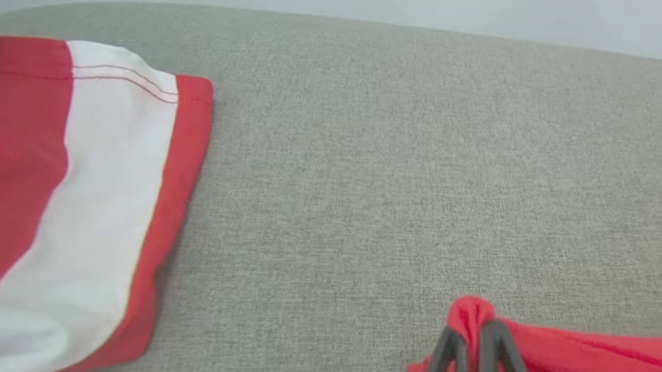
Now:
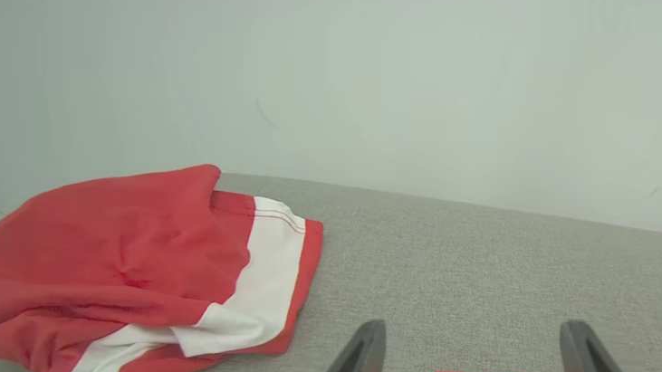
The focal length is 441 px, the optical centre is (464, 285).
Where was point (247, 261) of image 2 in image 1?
[62, 171]
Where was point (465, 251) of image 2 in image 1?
[458, 117]
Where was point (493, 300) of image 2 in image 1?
[508, 211]
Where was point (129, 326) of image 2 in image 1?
out of view
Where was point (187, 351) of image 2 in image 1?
out of view
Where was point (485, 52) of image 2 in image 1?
out of view
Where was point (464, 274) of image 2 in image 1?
[457, 163]
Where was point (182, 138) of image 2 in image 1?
out of view
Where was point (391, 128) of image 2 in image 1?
out of view
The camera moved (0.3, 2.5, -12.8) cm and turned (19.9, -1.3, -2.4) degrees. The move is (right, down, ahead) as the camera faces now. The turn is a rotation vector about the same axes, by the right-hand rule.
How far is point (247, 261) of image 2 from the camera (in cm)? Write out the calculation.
Same point in image 1: (62, 171)
Lens distortion: too large to triangulate
Estimated depth ≈ 29.1 cm
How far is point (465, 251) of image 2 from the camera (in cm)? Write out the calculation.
Same point in image 1: (458, 117)
Lens distortion: small
Without the rotation = (458, 117) rotated by (-19.9, 1.3, 2.4) degrees = (472, 278)
Shift in y = 278 − 251 = 27 px
Pixels from centre = 278 − 285 = -7 px
Depth = (focal length × move down − pixels from centre × move ahead) ÷ shift = (441 × 2.5 − (-7) × (-12.8)) ÷ 27 = (1102.5 − 89.6) ÷ 27 = 1012.9 ÷ 27 = 37.5 cm
